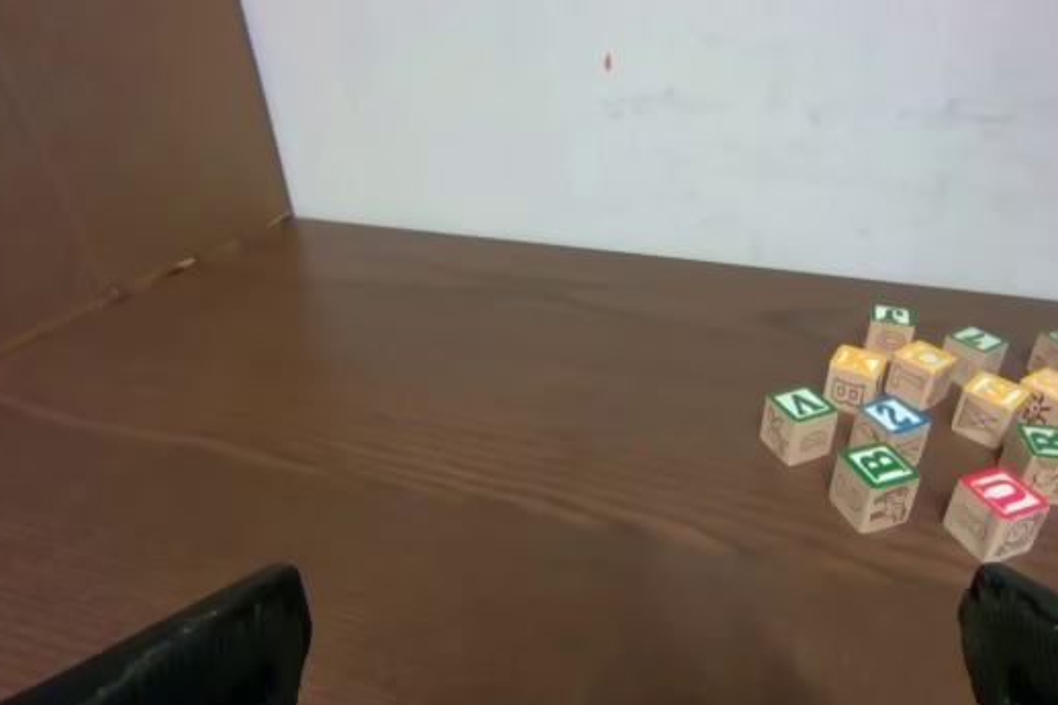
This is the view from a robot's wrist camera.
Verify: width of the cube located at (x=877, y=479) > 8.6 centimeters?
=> No
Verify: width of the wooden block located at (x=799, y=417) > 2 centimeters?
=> Yes
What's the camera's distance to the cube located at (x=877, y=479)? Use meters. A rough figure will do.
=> 0.32
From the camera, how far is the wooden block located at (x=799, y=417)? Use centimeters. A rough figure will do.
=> 36
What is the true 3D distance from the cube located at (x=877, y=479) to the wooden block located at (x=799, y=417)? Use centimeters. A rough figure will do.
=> 6
